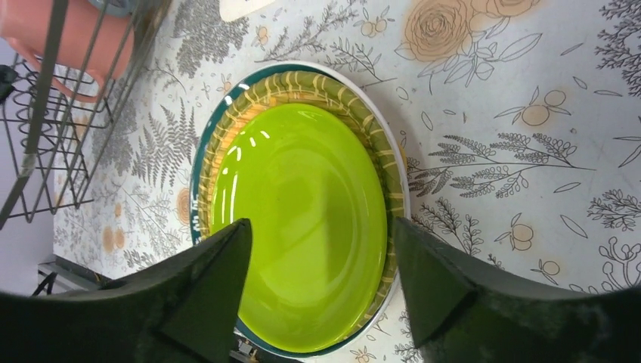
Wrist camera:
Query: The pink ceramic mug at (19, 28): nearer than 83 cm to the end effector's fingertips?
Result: yes
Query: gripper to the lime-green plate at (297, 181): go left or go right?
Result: left
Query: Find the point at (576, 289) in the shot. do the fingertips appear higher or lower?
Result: higher
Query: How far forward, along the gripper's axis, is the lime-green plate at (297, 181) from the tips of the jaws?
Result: 63 mm
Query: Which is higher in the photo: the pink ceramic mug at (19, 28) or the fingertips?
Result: the pink ceramic mug at (19, 28)
